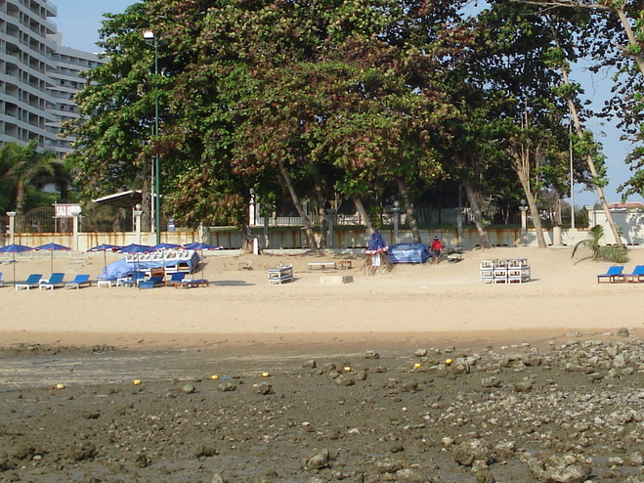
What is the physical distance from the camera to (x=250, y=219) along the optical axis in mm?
57710

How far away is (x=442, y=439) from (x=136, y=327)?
16278 mm

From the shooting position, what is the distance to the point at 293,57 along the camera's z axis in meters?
45.1

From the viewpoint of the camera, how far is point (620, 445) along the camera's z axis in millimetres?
12588

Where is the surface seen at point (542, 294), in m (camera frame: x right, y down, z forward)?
(6.34, 1.55, 30.37)

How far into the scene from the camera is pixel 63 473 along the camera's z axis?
1328 cm

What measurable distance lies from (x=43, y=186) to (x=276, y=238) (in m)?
34.6

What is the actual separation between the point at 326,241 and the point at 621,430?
37.9 metres

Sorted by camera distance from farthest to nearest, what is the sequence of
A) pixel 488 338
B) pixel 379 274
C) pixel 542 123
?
pixel 542 123 > pixel 379 274 > pixel 488 338

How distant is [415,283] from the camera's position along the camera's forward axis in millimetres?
35439

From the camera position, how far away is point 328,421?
15195 millimetres

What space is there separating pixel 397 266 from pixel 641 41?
13549 mm

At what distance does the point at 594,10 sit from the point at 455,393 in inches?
1237

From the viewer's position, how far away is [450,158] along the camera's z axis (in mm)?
49051

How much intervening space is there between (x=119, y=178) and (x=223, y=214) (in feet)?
22.1

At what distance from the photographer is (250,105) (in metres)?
42.8

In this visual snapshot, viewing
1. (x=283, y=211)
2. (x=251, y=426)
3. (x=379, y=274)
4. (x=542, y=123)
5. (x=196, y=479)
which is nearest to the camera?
(x=196, y=479)

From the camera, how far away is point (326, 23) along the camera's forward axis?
46.3m

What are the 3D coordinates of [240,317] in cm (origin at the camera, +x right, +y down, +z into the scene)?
(-207, 195, 2911)

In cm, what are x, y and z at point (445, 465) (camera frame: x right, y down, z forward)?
(141, 252, 1224)

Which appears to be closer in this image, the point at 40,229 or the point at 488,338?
the point at 488,338

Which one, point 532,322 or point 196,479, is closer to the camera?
point 196,479

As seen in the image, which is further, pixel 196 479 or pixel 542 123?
pixel 542 123
